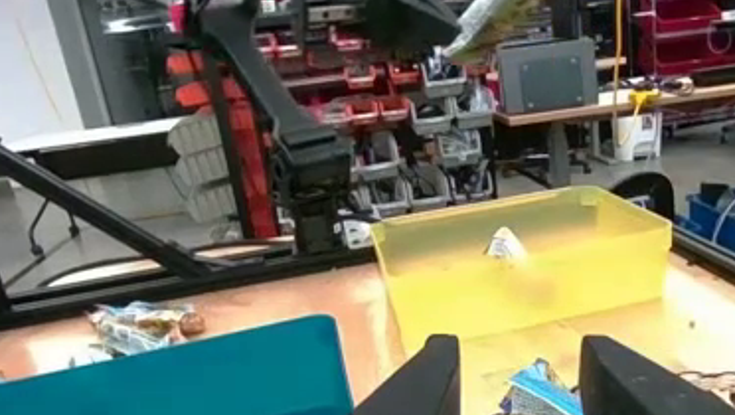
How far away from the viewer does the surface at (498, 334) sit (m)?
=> The surface at (498, 334) sits about 0.521 m away.
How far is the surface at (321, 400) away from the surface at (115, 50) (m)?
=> 4.765 m or so.
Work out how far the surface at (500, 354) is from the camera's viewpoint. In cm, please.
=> Maybe 49.0 cm.
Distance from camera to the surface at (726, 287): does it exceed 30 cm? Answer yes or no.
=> yes
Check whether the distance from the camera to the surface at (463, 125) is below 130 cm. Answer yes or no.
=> no
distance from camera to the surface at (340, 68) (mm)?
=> About 2414 mm from the camera.
